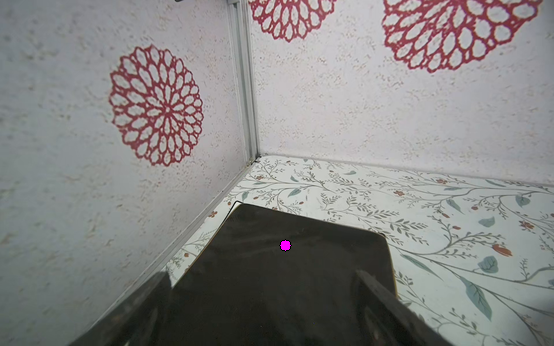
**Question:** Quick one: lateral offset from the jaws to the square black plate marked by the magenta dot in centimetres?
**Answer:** 3.1 cm right

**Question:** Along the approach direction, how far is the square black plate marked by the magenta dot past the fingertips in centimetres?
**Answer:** Approximately 11.1 cm

